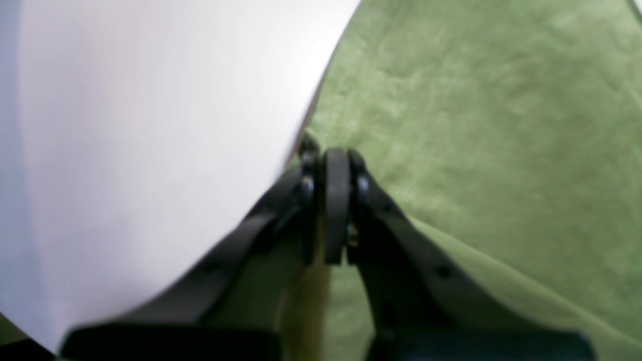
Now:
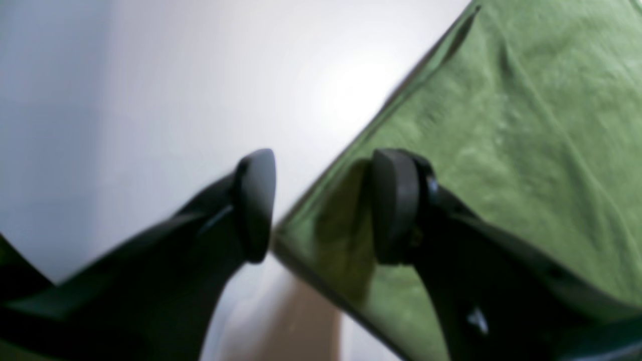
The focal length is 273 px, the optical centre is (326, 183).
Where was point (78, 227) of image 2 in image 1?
[53, 313]
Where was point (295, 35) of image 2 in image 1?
[174, 126]
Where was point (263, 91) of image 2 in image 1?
[159, 178]
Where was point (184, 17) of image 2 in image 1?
[87, 139]
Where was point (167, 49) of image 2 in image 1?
[81, 167]
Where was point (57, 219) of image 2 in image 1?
[38, 309]
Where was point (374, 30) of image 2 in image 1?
[239, 101]
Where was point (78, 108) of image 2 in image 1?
[32, 228]
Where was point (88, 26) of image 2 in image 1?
[23, 167]
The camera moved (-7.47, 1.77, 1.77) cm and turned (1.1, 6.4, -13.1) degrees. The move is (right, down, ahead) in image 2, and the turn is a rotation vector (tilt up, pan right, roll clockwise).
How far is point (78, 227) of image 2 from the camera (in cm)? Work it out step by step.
In image 1: (53, 313)
Lens distortion: too large to triangulate
Depth ≈ 10.3 cm
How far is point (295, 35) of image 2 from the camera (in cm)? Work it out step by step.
In image 1: (174, 126)
Lens distortion: small
Corrected for the turn = (174, 126) rotated by (-1.1, -6.4, 13.1) degrees = (150, 89)
Shift in x = 150 - 295 = -145 px
Pixels from centre = 150 - 326 = -176 px
Depth = (focal length * move right - pixels from centre * move ahead) / shift = (273 * (-7.47) - (-176) * 1.77) / (-145) = (-2039.31 - (-311.52)) / (-145) = -1727.79 / (-145) = 11.9 cm
